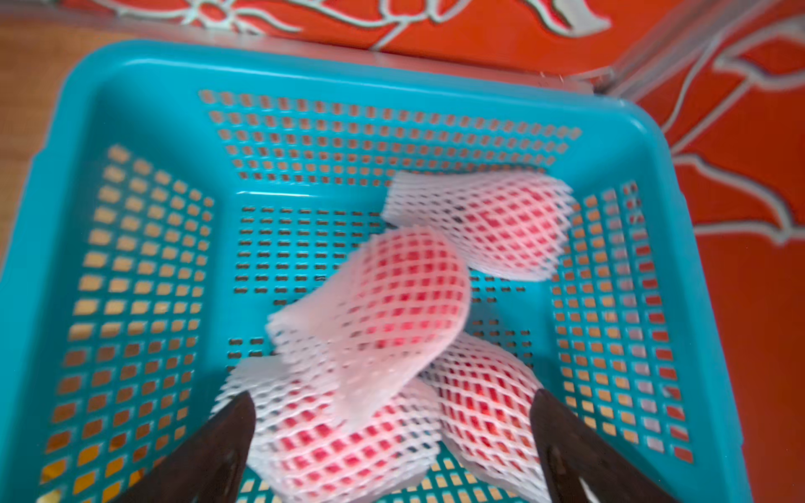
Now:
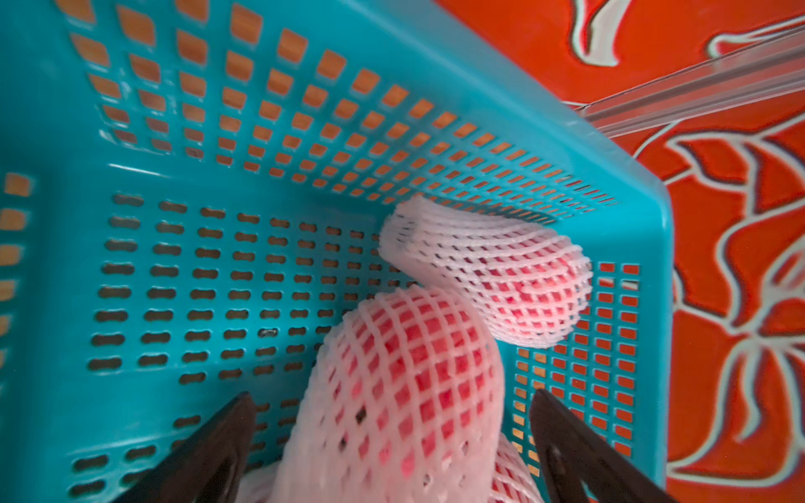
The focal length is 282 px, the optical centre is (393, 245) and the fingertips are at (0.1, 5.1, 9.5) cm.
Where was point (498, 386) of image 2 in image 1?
[461, 285]
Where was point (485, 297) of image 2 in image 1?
[460, 230]
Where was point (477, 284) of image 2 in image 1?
[450, 220]
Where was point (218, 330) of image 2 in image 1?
[292, 274]
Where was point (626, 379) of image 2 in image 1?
[652, 297]
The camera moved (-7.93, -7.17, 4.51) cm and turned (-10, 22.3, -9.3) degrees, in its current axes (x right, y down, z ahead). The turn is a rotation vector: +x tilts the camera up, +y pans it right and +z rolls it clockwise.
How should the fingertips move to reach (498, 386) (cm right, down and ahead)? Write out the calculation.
Match in image 1: (461, 285)
Lens distortion: small
With the camera's turn undone = (461, 285) rotated by (10, -22.3, 9.3) degrees = (347, 236)
Parallax in x = 347 − 498 = -151 px
Pixels from centre = 347 − 393 = -46 px
Depth = (focal length × move right − pixels from centre × move ahead) ÷ parallax = (282 × (-7.93) − (-46) × 4.51) ÷ (-151) = (-2236.26 − (-207.46)) ÷ (-151) = -2028.8 ÷ (-151) = 13.4 cm
Right of the camera ≈ 5.0 cm
Down from the camera ≈ 6.3 cm
From the fingertips = (right, down, depth) − fingertips = (5.0, 6.3, 13.4) − (0.1, 5.1, 9.5) = (4.9, 1.2, 3.9) cm
Would the fingertips close on that exact spot? no
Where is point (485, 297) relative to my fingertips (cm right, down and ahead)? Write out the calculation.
Match in image 1: (460, 230)
Lens distortion: small
With the camera's turn undone = (460, 230) rotated by (10, -22.3, 9.3) degrees = (355, 182)
Parallax in x = 355 − 485 = -130 px
Pixels from centre = 355 − 393 = -38 px
Depth = (focal length × move right − pixels from centre × move ahead) ÷ parallax = (282 × (-7.93) − (-38) × 4.51) ÷ (-130) = (-2236.26 − (-171.38)) ÷ (-130) = -2064.88 ÷ (-130) = 15.9 cm
Right of the camera ≈ 5.2 cm
Down from the camera ≈ 2.7 cm
From the fingertips = (right, down, depth) − fingertips = (5.2, 2.7, 15.9) − (0.1, 5.1, 9.5) = (5.1, -2.4, 6.4) cm
Would the fingertips close on that exact spot? no
